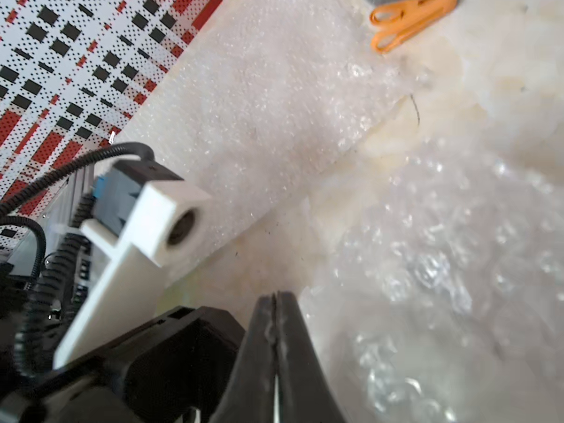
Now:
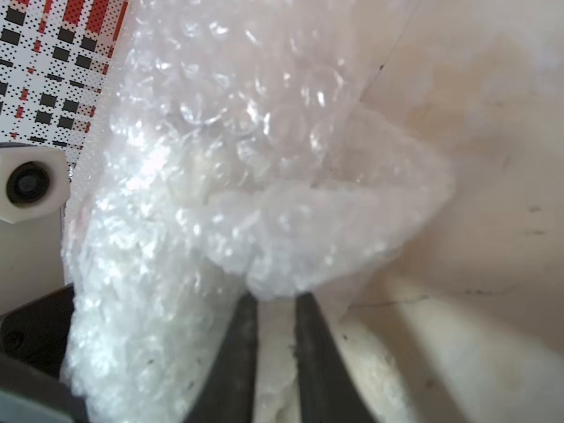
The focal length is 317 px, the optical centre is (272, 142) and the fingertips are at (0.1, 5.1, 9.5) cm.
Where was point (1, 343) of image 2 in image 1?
[122, 390]
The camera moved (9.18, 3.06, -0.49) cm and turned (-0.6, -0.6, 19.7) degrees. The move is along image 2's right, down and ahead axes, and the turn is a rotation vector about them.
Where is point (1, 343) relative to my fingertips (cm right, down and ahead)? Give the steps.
In image 1: (122, 390)
Lens distortion: small
Corrected for the turn = (122, 390) rotated by (0.6, 0.6, -19.7) degrees = (218, 419)
Parallax in x = 218 - 1 = 217 px
Pixels from centre = 218 - 272 = -54 px
Depth = (focal length × move right - pixels from centre × move ahead) / parallax = (317 × 9.18 - (-54) × (-0.49)) / 217 = (2910.06 - 26.46) / 217 = 2883.6 / 217 = 13.3 cm
Right of the camera ≈ -11.4 cm
Down from the camera ≈ 7.9 cm
From the fingertips = (right, down, depth) - fingertips = (-11.4, 7.9, 13.3) - (0.1, 5.1, 9.5) = (-11.5, 2.8, 3.8) cm
If I closed now, would that point be between the fingertips? no
